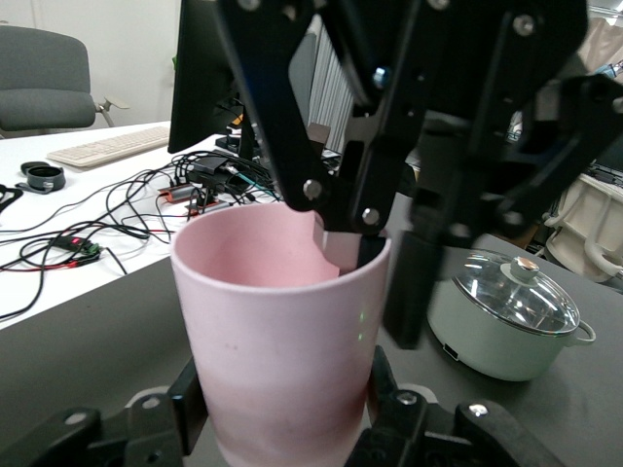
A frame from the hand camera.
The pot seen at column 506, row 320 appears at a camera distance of 609 millimetres.
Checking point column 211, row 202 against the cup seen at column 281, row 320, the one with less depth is the cup seen at column 281, row 320.
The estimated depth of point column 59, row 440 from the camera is 96 millimetres.
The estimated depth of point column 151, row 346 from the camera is 575 millimetres.
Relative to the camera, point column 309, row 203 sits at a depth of 115 millimetres.
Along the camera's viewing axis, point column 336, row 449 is 117 millimetres out.
